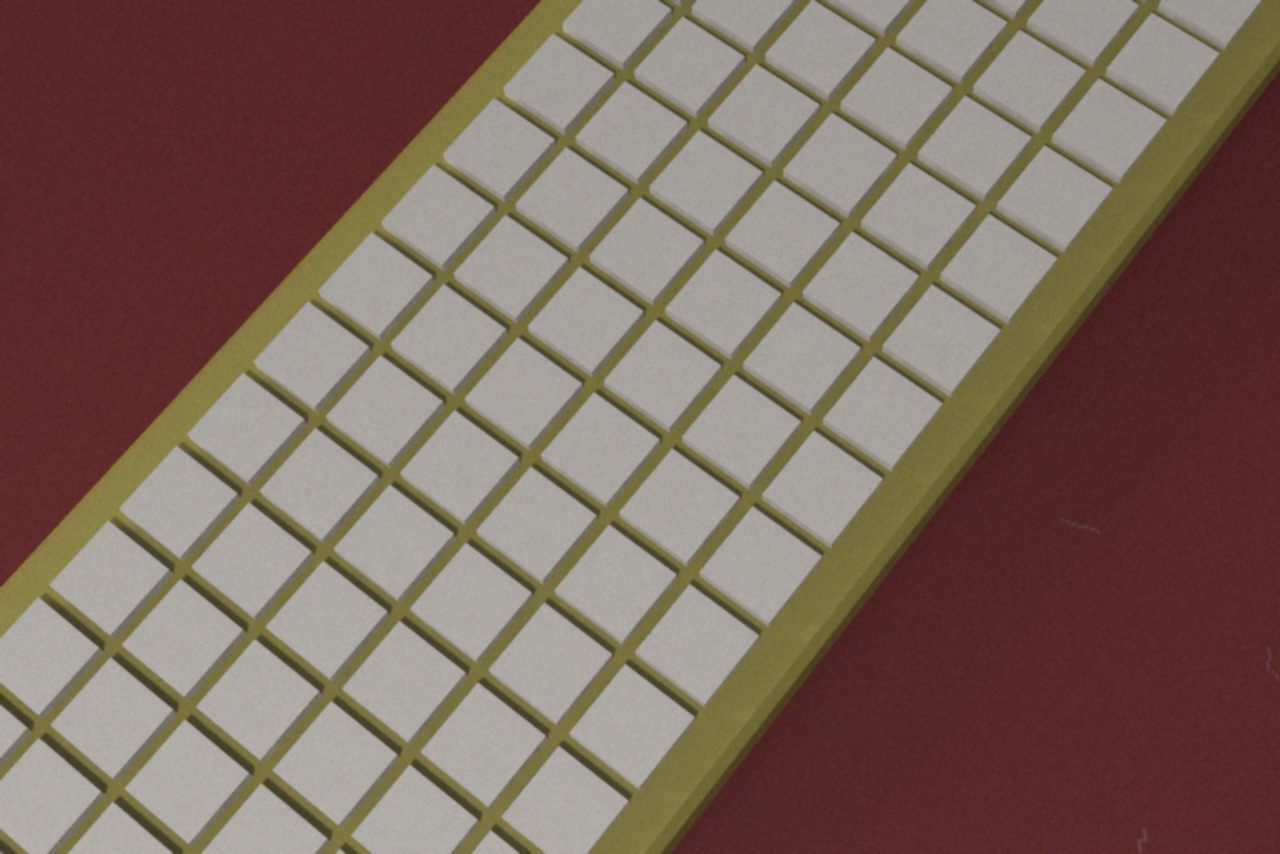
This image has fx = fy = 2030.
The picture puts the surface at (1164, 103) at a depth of 15.8 inches.
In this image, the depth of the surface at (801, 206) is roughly 15.7 inches.
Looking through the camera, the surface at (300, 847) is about 14.1 inches away.
